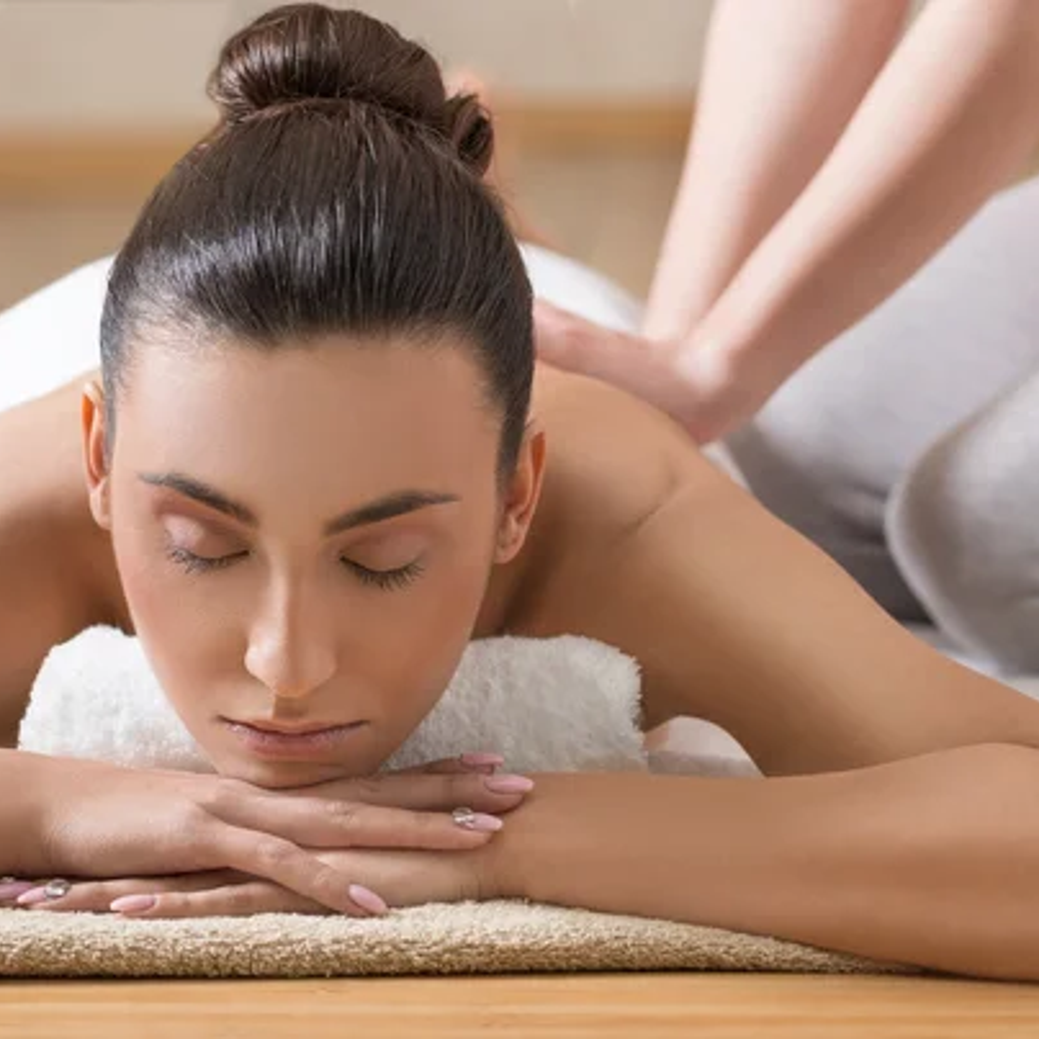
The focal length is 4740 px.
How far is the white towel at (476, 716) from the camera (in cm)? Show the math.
Endpoints: (21, 716), (722, 730)
True size ≈ 26.4 cm
Size in pixels = √((722 - 21)² + (730 - 716)²) = 701 px
Depth = focal length × true size / size in pixels = 4740 × 26.4 / 701 = 178.5 cm
